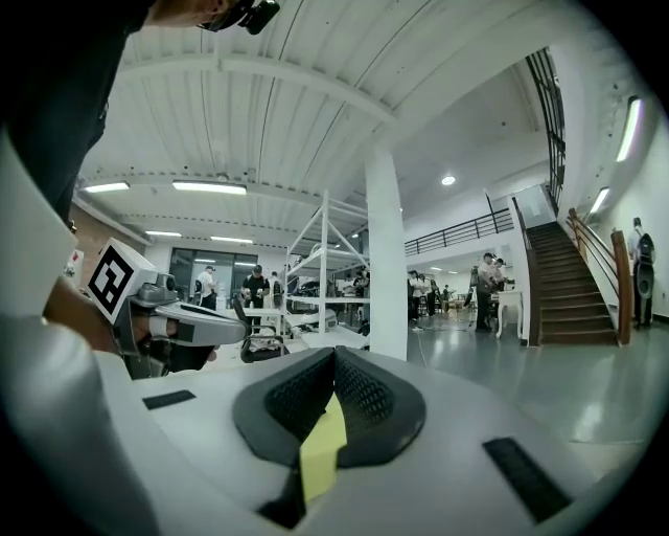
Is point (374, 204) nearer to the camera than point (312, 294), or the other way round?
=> point (374, 204)
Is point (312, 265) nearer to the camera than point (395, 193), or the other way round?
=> point (395, 193)
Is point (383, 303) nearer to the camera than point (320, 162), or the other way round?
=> point (383, 303)
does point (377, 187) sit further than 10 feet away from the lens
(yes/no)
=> No
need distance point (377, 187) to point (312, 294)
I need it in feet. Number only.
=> 5.4
